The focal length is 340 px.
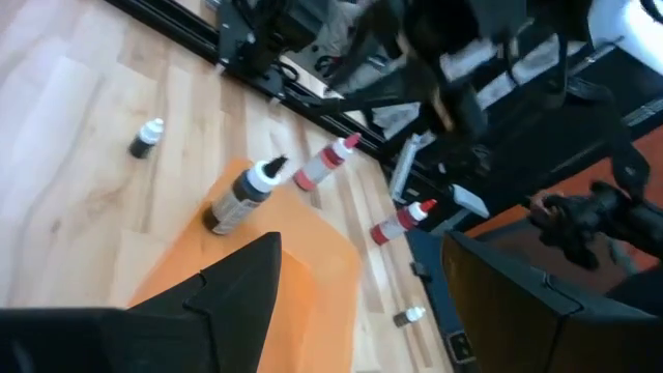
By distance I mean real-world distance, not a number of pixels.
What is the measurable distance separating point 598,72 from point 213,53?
8.264 ft

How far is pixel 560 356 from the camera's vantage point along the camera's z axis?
0.058 metres

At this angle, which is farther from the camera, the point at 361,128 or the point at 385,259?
the point at 361,128

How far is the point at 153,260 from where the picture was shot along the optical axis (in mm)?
292

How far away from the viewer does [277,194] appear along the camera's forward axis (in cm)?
37.0

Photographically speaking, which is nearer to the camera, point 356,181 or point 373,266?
point 373,266

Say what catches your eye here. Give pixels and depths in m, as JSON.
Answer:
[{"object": "white cap", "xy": [263, 177], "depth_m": 0.306}]

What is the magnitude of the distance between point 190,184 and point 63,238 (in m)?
0.132

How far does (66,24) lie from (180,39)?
15.0 cm

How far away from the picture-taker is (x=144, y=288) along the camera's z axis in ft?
0.899

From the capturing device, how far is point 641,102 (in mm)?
1832

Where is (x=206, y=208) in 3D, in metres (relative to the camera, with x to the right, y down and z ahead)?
(-0.136, 0.020, 0.357)

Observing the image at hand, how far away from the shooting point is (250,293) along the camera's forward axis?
0.259 ft

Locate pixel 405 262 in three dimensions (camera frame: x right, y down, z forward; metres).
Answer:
(0.134, 0.136, 0.626)

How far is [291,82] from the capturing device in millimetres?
652

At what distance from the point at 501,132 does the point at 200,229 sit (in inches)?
94.87

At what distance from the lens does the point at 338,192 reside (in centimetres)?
59.4

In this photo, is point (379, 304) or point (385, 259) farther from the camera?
point (385, 259)
